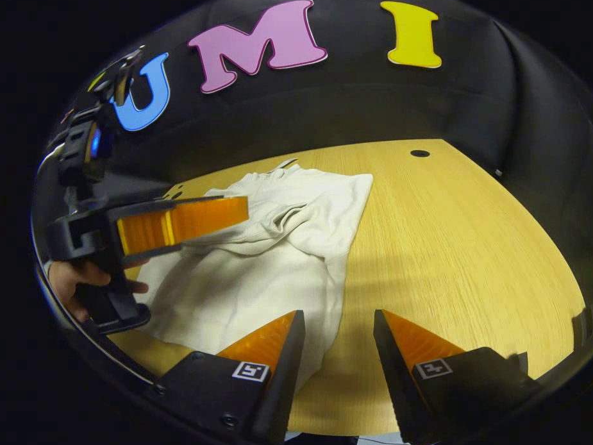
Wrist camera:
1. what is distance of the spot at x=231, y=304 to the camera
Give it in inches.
10.2 in
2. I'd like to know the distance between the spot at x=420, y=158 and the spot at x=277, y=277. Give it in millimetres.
473 mm
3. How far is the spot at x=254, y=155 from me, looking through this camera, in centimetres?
69.9 cm
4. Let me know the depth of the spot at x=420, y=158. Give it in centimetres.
44.2 cm
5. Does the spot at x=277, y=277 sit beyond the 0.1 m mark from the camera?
Yes
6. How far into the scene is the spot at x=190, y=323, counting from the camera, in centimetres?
24.3 cm
